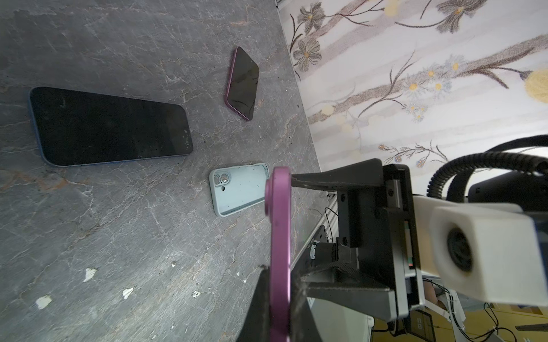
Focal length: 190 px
Input: Is the light blue case at pixel (237, 189) further back in the scene than the purple case at pixel (280, 228)? Return JSON.
Output: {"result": true}
Input: Is the blue phone at pixel (109, 125) at less than 430 mm from the camera? Return JSON.
Output: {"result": true}
Input: How far into the scene is the surface at (86, 86), counting from the camera in mm? No need to be exact. Return JSON.
Output: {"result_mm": 206}
Input: Estimate depth: the surface at (505, 67). In mm, please. No need to be exact. Return JSON.
Output: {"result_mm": 481}
